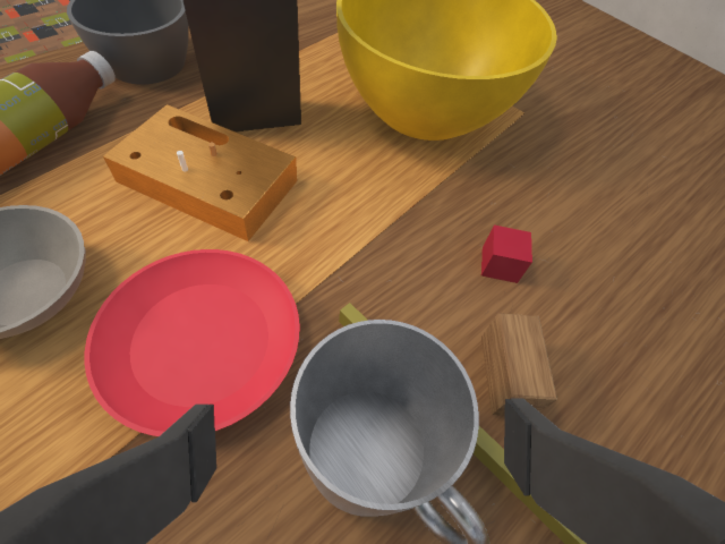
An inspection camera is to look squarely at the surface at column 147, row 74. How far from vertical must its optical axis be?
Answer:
approx. 70°
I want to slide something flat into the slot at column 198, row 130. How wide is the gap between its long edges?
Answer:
approx. 0.6 inches
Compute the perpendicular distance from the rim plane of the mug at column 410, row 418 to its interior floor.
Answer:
approx. 3.5 inches
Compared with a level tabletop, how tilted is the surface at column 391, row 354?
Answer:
approx. 87°
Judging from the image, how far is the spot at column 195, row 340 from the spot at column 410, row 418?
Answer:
approx. 6.0 inches
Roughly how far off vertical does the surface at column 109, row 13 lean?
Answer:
approx. 13°
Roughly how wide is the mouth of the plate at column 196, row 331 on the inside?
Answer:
approx. 5.0 inches
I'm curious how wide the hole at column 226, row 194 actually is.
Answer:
approx. 0.4 inches
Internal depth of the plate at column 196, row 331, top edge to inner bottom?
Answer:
approx. 0.6 inches
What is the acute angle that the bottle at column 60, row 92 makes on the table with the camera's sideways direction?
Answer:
approx. 62°
